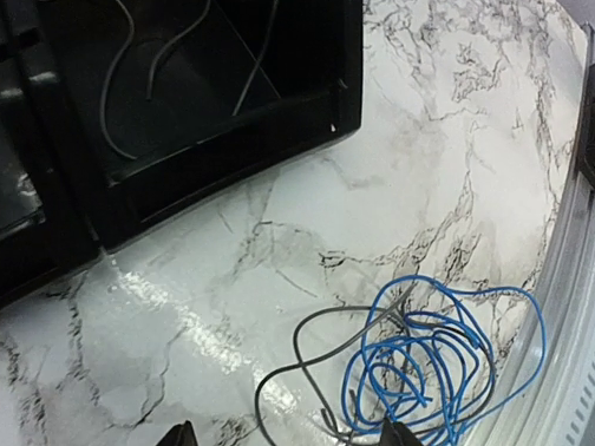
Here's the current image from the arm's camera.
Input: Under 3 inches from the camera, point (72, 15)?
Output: No
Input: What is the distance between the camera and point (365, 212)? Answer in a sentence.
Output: Point (365, 212) sits 200 millimetres from the camera.
